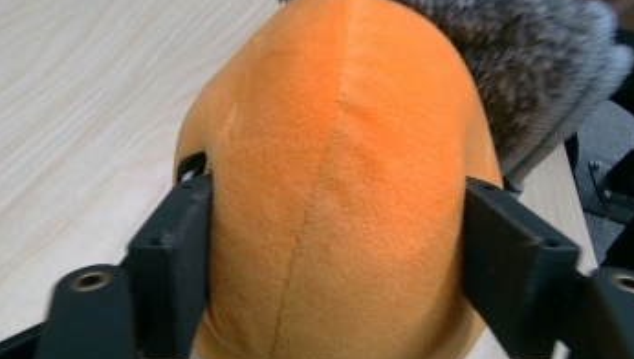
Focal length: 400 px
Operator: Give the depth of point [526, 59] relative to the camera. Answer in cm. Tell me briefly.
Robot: Point [526, 59] lies at roughly 12.4 centimeters from the camera.
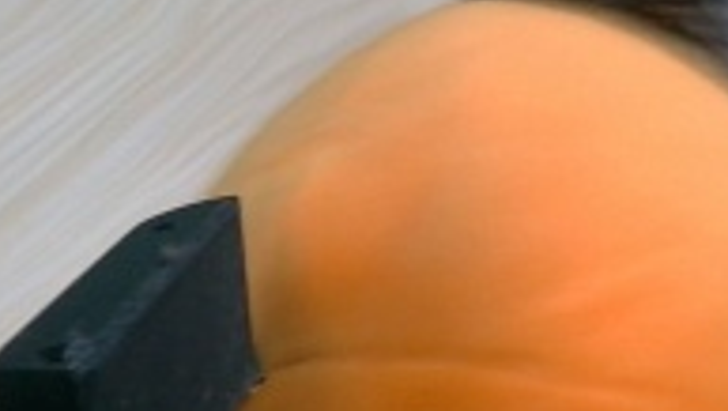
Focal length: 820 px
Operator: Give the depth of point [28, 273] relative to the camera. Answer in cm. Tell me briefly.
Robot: Point [28, 273] lies at roughly 21.3 centimeters from the camera.
